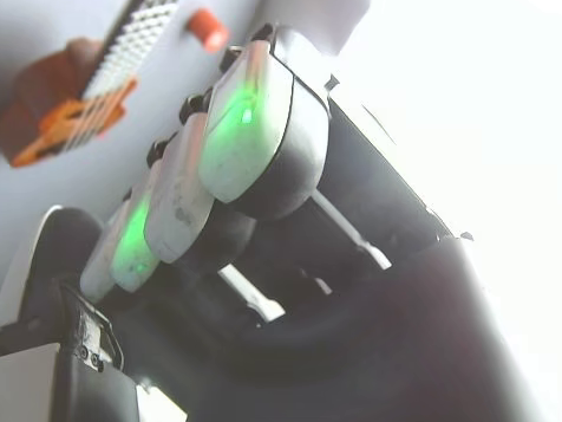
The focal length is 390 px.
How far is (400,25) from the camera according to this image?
1.483ft

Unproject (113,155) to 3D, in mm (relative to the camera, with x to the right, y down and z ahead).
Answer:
(-223, -73, 527)

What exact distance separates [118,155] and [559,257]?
0.61 meters

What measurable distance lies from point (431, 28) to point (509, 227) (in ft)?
0.90

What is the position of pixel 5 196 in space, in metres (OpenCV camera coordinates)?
(-0.297, -0.015, 0.420)

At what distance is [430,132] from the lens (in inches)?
19.69

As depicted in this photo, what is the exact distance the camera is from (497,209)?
1.700ft

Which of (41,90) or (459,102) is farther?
(459,102)

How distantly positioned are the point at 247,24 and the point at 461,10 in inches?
9.97

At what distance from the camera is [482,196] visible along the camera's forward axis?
518 mm

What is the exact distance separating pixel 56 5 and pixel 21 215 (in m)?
0.28

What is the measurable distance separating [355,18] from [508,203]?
0.985 ft

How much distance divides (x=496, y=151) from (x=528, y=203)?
0.279ft

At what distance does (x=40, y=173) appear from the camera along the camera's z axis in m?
0.43

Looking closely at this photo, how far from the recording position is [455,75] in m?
0.45

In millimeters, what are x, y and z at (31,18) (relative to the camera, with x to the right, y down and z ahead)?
(-179, -138, 286)

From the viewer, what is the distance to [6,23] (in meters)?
0.27

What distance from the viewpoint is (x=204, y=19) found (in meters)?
0.43

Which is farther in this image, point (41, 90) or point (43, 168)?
point (43, 168)

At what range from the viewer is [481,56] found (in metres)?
0.43
